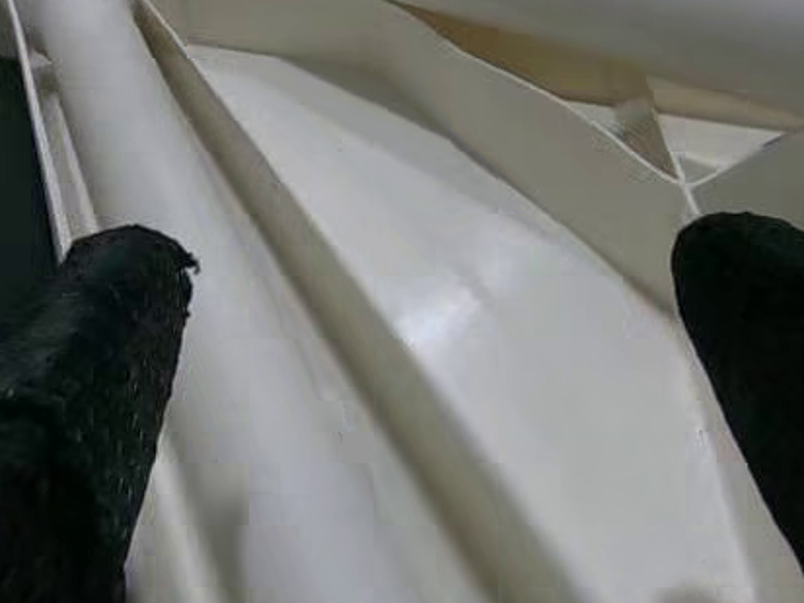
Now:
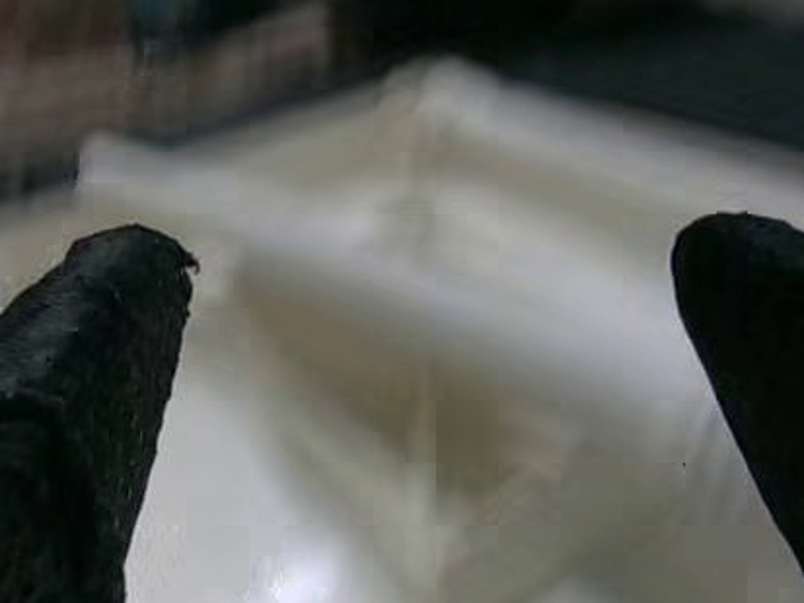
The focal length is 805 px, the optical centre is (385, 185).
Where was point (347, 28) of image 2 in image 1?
out of view
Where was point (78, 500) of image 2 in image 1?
on the gripper
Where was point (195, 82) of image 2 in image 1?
out of view
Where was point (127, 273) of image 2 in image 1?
on the gripper
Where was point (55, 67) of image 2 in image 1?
out of view
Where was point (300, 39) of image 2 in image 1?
out of view
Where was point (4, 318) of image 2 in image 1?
on the gripper
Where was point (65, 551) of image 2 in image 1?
on the gripper
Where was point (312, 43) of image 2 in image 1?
out of view
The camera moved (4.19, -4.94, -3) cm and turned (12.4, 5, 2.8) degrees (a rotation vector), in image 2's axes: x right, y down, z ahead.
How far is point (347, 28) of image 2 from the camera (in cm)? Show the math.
Match in image 1: out of view, so can't triangulate
Estimated depth ≈ 84.9 cm
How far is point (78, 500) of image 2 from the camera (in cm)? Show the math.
Match in image 1: it moves with the camera, so can't triangulate
Estimated depth ≈ 6.5 cm
